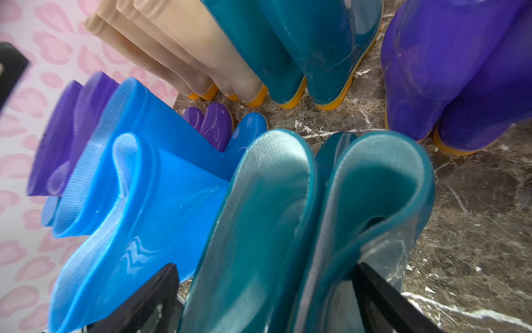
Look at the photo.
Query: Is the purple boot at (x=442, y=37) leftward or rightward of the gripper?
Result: right
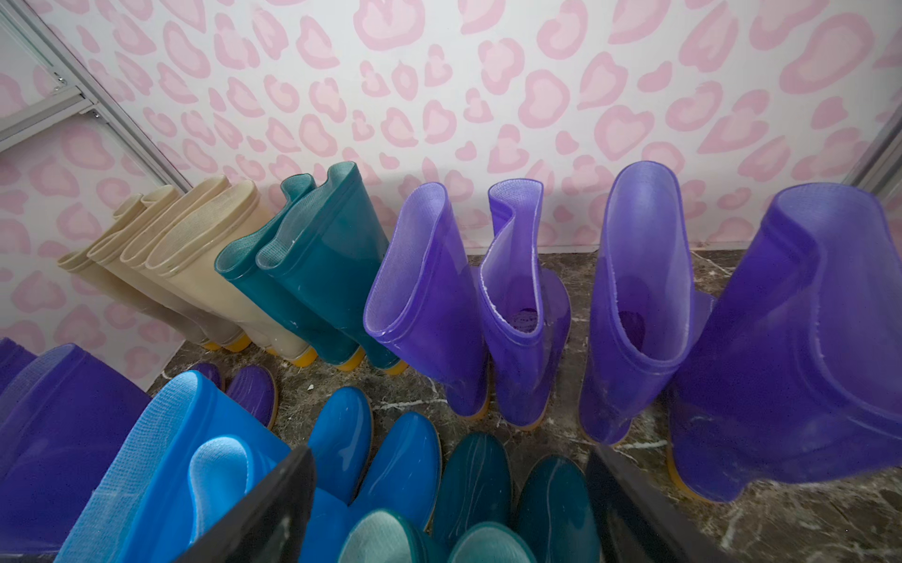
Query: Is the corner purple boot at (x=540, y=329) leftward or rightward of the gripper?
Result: right
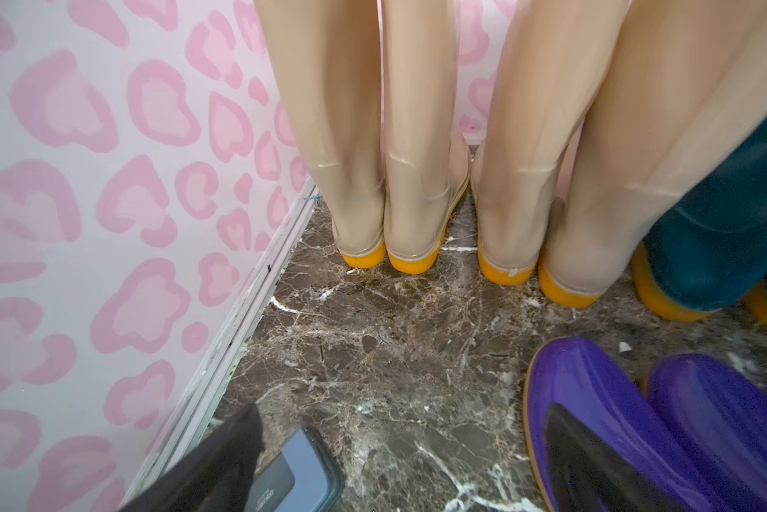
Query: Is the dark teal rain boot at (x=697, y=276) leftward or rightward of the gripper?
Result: right
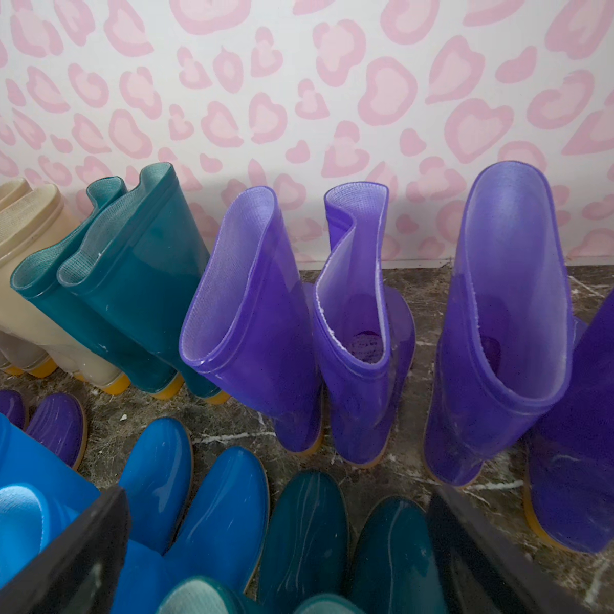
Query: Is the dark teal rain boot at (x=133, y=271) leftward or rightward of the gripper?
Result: left
